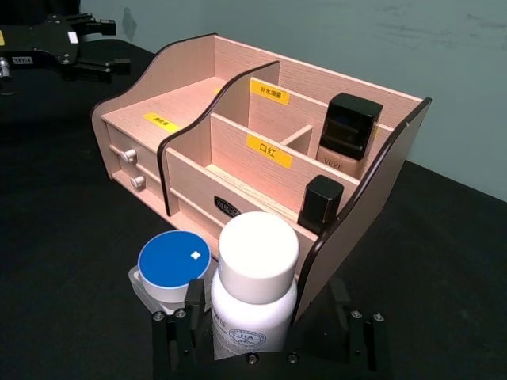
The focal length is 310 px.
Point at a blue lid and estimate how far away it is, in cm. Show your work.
Location: (175, 257)
Edges: (139, 259), (210, 259)
Size in the image = 210 - 139 = 71 px
Actual size: about 5.3 cm
Distance = focal length * actual size / size in the image = 310 * 5.3 / 71 = 23.1 cm
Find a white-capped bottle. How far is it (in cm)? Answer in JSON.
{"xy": [254, 289], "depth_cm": 13.1}
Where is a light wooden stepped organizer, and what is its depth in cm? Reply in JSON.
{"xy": [219, 123], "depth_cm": 29.9}
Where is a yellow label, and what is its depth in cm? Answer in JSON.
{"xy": [266, 150], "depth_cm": 27.3}
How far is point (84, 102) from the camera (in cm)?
53.0
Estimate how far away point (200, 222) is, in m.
0.310
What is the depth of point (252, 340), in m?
0.150
